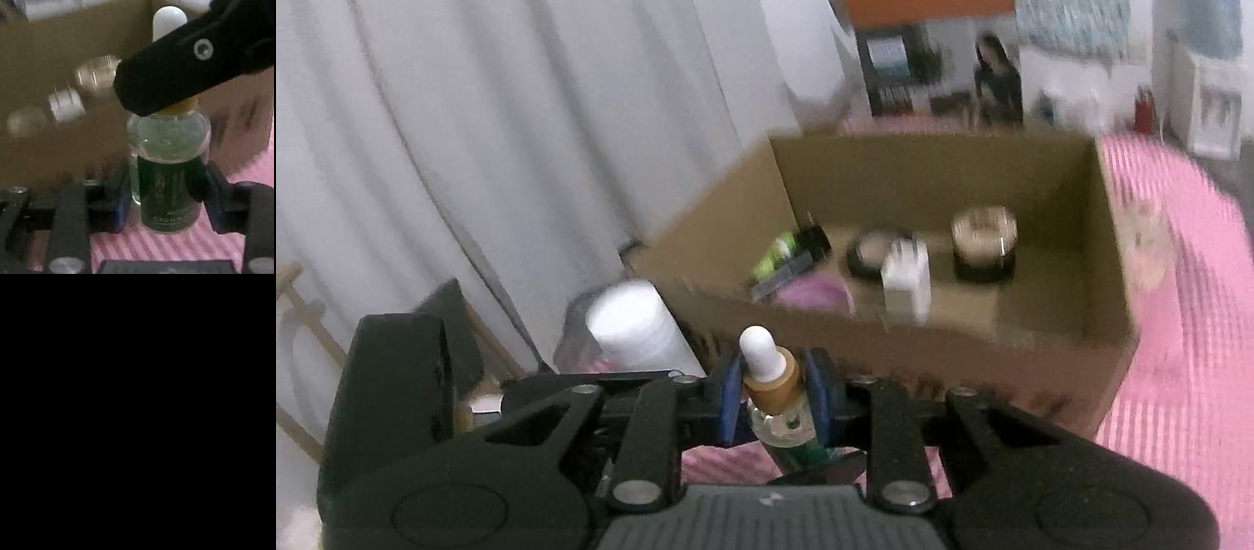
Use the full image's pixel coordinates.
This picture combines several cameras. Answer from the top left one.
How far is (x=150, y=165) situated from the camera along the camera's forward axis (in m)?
0.119

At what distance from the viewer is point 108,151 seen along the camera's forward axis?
0.664ft

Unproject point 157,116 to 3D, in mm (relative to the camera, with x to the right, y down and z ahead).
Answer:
(7, -7, 112)

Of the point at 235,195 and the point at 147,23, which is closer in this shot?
the point at 235,195

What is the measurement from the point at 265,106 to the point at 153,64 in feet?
0.628

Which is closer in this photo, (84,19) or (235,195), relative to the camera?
(235,195)

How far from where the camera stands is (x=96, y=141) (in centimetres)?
19.4

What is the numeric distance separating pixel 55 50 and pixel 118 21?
8.4cm

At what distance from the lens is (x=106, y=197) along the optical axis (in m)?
0.108

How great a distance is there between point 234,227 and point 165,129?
4.0 centimetres

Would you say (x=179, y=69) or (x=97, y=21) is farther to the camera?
(x=97, y=21)

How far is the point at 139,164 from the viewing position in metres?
0.123

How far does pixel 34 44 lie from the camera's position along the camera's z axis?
360 mm

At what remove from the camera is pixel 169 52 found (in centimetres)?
7.8

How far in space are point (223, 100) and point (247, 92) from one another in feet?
0.074

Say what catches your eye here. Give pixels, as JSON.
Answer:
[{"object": "small glass dropper bottle", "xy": [169, 174]}]

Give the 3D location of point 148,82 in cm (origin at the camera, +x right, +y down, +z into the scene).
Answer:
(0.3, -1.4, 8.5)

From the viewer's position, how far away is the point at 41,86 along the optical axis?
0.388 m
